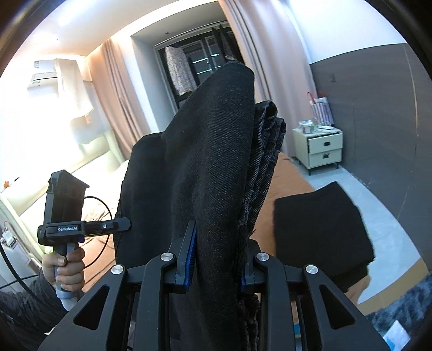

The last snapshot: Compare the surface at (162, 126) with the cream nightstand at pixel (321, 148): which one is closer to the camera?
cream nightstand at pixel (321, 148)
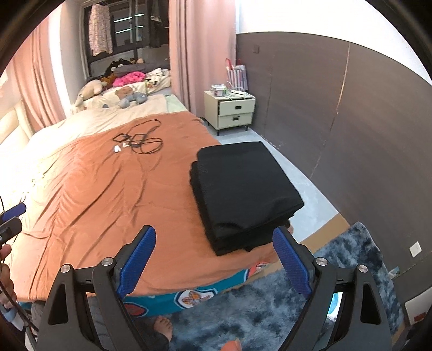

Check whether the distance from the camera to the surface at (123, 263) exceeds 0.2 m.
No
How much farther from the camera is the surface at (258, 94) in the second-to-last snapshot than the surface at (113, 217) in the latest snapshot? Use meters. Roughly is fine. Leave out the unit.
1.0
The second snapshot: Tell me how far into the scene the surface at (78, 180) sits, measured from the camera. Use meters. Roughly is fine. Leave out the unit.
0.6
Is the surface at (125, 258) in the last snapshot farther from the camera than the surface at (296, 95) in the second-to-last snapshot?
No
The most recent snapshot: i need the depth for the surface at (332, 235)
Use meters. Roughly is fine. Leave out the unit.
0.9
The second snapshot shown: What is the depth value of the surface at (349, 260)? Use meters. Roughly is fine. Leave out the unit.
0.8
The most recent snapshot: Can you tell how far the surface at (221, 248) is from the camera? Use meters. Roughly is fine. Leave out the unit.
0.4
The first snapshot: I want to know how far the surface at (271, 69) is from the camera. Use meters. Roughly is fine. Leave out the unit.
1.4
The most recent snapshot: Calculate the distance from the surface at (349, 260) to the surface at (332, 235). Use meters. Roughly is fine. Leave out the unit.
0.2
